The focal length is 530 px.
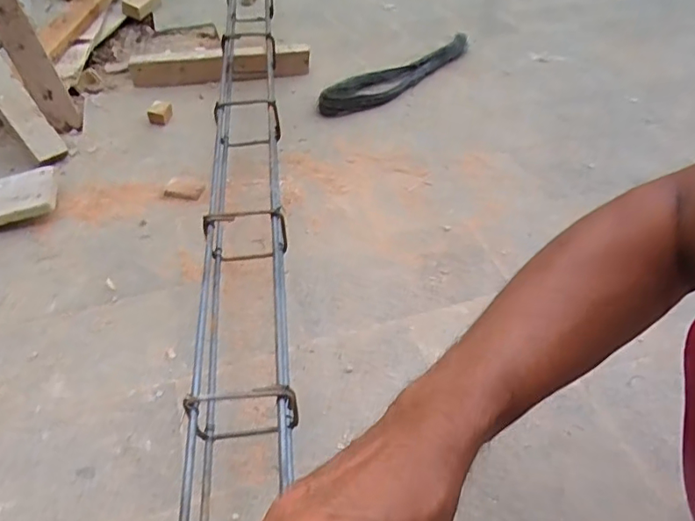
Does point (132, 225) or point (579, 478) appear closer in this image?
point (579, 478)

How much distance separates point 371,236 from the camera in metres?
0.816

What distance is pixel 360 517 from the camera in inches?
9.51

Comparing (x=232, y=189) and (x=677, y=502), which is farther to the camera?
(x=232, y=189)

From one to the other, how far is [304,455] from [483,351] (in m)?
0.339

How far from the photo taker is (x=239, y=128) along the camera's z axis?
0.960m

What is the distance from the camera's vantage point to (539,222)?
0.850 m

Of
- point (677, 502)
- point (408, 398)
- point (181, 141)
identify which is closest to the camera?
point (408, 398)

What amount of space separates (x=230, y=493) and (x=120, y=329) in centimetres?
26.9

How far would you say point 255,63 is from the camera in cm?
109.1

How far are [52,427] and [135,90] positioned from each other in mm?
826

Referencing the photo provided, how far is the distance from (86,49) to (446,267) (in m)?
0.996

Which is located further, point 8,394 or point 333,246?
point 333,246

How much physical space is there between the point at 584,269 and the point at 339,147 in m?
0.690

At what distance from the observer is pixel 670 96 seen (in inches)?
47.45

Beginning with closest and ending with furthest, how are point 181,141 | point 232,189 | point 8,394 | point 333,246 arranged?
point 8,394, point 333,246, point 232,189, point 181,141

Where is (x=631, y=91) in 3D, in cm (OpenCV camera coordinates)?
(63.7, -37.9, 118.3)

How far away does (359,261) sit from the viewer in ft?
2.551

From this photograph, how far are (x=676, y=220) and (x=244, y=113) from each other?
2.480ft

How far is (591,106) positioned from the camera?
3.724 feet

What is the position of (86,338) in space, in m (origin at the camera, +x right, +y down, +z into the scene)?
(-0.332, 0.099, 0.686)

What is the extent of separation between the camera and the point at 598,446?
59.1 cm

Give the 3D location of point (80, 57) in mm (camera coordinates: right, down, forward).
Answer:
(-598, -455, 1199)
